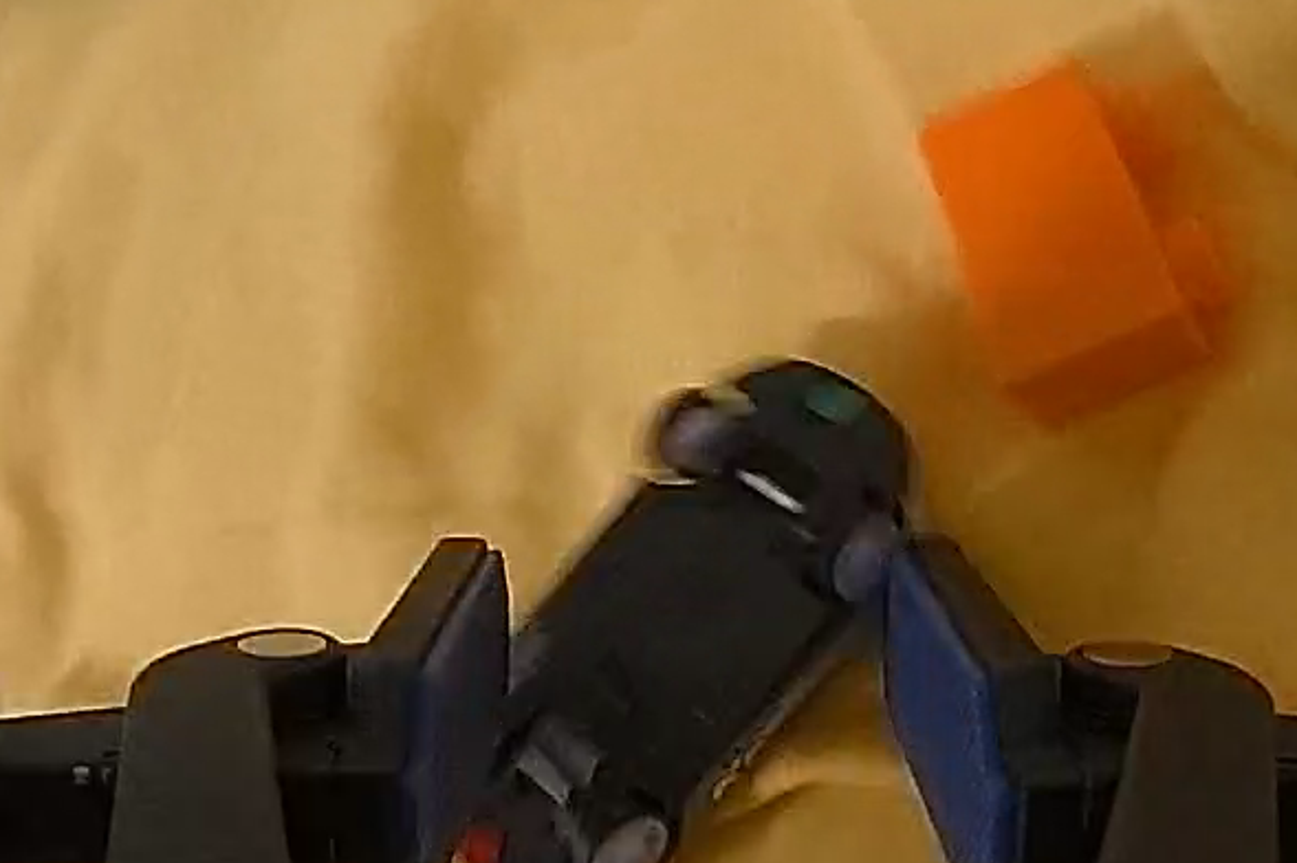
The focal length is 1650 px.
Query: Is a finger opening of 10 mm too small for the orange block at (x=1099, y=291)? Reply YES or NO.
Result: YES
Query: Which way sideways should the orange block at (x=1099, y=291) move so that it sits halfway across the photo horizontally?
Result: left
